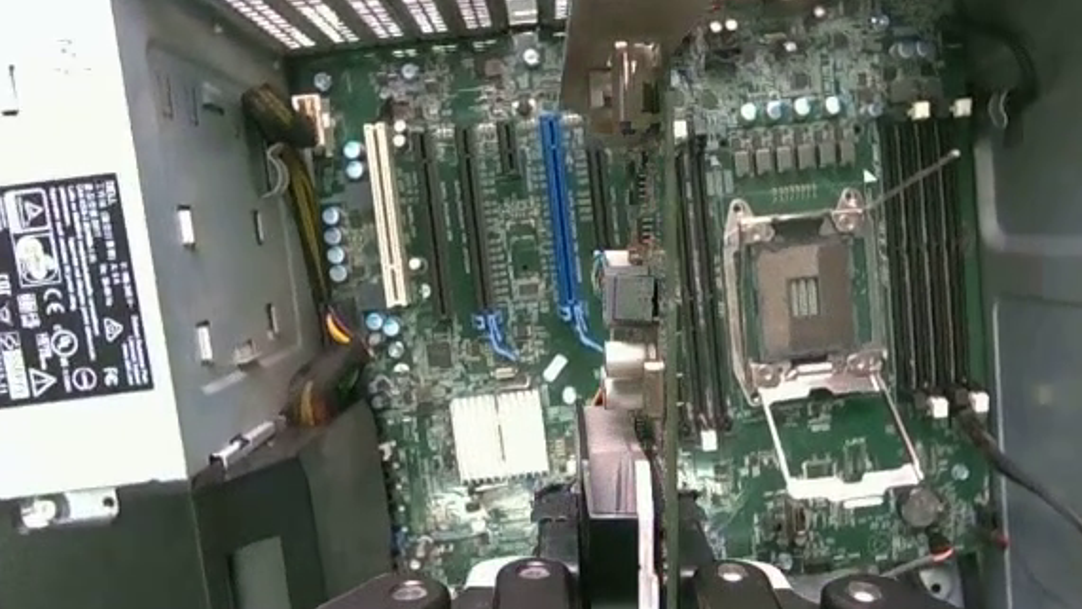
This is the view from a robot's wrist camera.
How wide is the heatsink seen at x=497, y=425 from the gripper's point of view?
4.4 cm
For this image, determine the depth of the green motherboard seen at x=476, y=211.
35.8 cm
